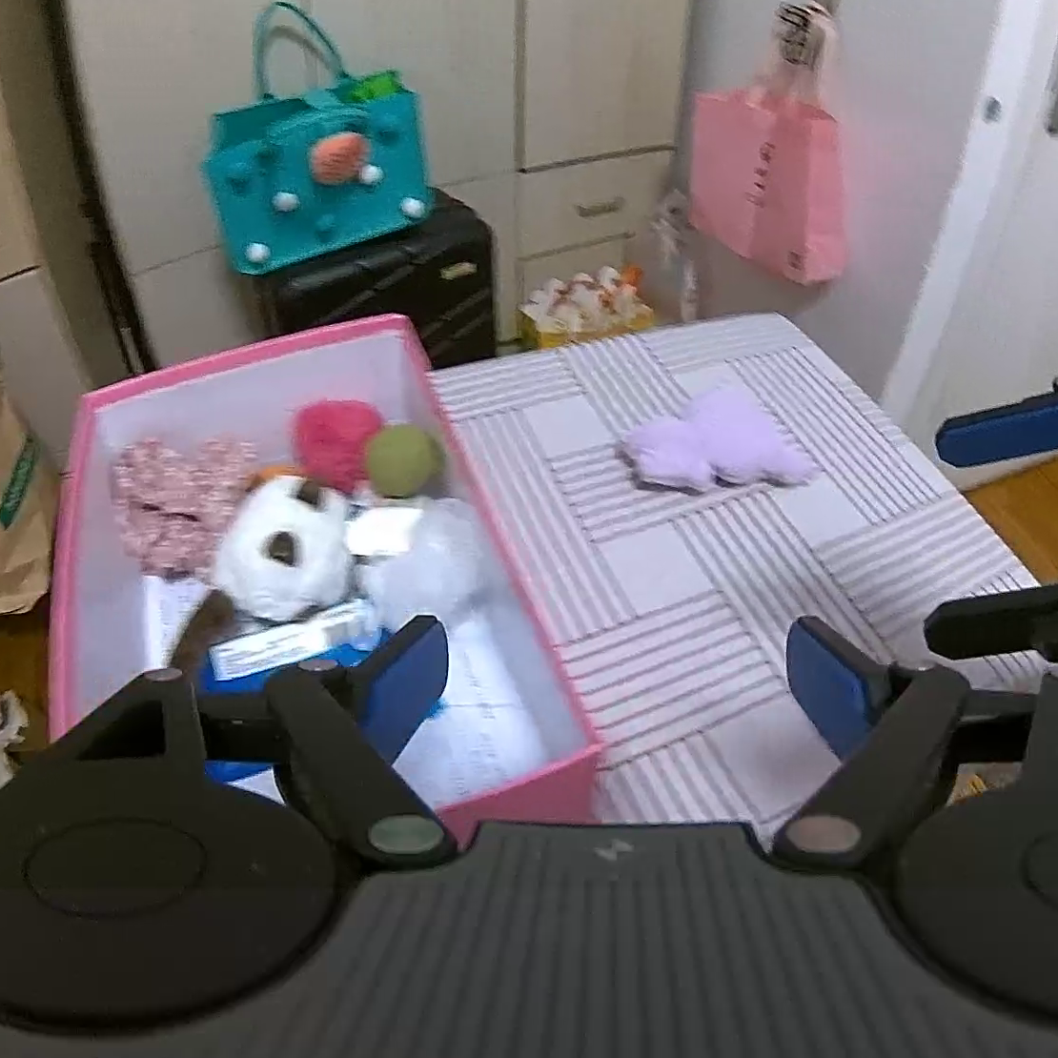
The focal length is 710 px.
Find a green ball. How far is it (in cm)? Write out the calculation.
Pixel: (402, 457)
Edges: (403, 424), (403, 497)
Span in the image = 497 - 424 = 73 px
True span ≈ 3.9 cm
Distance from the camera = focal length * true span / span in the image = 710 * 3.9 / 73 = 37.9 cm
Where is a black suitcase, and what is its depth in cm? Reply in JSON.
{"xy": [435, 272], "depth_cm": 98.6}
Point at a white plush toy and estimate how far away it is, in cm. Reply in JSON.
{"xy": [280, 559], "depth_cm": 32.2}
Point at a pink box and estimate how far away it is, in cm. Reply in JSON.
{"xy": [244, 392], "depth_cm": 38.1}
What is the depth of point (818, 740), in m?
0.342
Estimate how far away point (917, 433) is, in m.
1.170
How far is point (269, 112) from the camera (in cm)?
82.7
